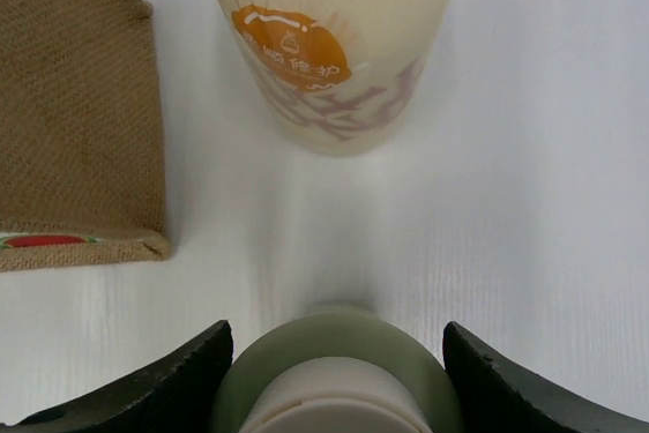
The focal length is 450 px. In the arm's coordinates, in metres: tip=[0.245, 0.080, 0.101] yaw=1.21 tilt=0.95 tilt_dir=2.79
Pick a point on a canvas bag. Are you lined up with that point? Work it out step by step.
Canvas bag: at (71, 172)
Spot straight below the gripper: (338, 329)
Gap right in the picture ≈ -0.105 m
Gap up in the picture ≈ 0.059 m
Picture right, in the arm's axes = (cos(yaw), sin(yaw)) = (cos(1.21), sin(1.21)) = (0.353, 0.936)
Picture up, in the arm's axes = (-sin(yaw), cos(yaw)) = (-0.936, 0.353)
Move = gap right * picture right + gap up * picture up = -0.105 * (0.353, 0.936) + 0.059 * (-0.936, 0.353) = (-0.092, -0.077) m
Goal = tip + move = (0.245, 0.080) + (-0.092, -0.077) = (0.153, 0.003) m
Distance to move = sqrt((-0.092)^2 + (-0.077)^2) = 0.120 m
Lined up (within 0.02 m)? 0.120 >= 0.02, so no
